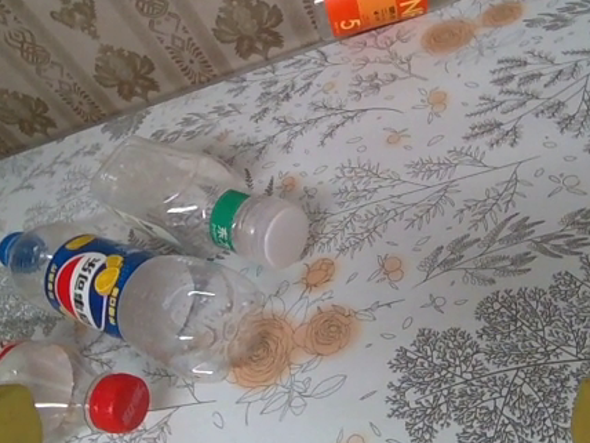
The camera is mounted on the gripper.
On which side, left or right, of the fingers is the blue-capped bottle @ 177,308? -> To grasp the blue-capped bottle @ 177,308, the jaws have to slide left.
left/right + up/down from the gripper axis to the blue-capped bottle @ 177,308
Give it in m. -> The in-plane displacement from the gripper axis to the blue-capped bottle @ 177,308 amounts to 0.062 m left and 0.094 m down.
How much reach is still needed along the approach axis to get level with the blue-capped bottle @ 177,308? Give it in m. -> The fingertips would draw level with the blue-capped bottle @ 177,308 after a forward move of 0.157 m.
